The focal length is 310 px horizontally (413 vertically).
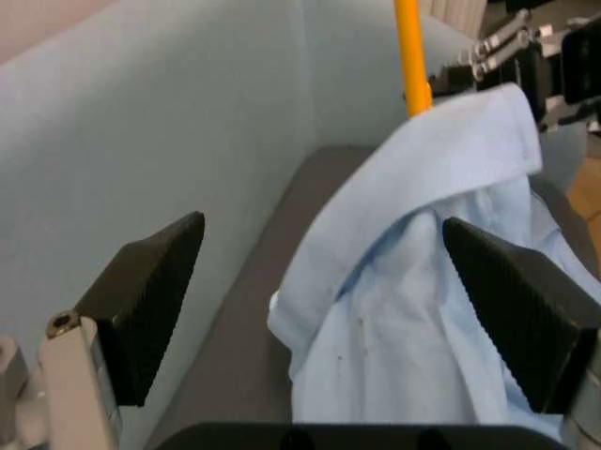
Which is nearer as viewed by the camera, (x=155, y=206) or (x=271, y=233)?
(x=155, y=206)

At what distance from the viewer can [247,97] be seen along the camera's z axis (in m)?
0.54

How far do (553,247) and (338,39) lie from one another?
0.48 m

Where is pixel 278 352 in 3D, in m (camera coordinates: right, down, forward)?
(-0.034, 0.159, 0.516)

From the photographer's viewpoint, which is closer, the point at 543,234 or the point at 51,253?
the point at 51,253

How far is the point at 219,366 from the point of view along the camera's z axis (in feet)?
1.70

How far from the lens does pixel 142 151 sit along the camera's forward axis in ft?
1.24

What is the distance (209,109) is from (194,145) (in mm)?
50

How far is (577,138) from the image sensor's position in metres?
0.56

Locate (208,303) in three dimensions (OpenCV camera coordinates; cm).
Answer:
(-16.0, 10.1, 54.0)

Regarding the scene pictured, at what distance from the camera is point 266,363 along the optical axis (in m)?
0.51

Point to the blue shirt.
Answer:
(404, 328)

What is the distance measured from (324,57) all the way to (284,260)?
353 mm

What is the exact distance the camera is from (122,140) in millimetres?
354

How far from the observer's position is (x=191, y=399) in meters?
0.49

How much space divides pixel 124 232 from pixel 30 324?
0.371 ft

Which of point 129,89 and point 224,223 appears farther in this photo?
point 224,223

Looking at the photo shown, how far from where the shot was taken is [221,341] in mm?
538
